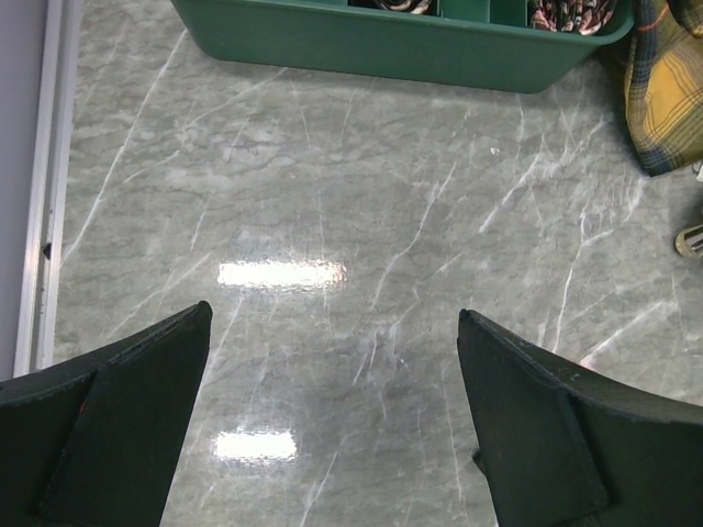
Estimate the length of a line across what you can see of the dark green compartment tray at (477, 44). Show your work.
Actual span ~ 27.3 cm
Edge pixels: (199, 46), (599, 46)
Span in the image = 599 - 199 = 400 px
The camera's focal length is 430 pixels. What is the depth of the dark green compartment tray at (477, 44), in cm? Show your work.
Distance from the camera = focal length * actual span / span in the image = 430 * 27.3 / 400 = 29.3 cm
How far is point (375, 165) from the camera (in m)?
0.332
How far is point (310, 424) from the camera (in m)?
0.307
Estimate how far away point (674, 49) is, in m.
0.311
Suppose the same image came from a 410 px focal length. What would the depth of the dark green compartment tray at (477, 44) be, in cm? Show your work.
Distance from the camera = focal length * actual span / span in the image = 410 * 27.3 / 400 = 28.0 cm
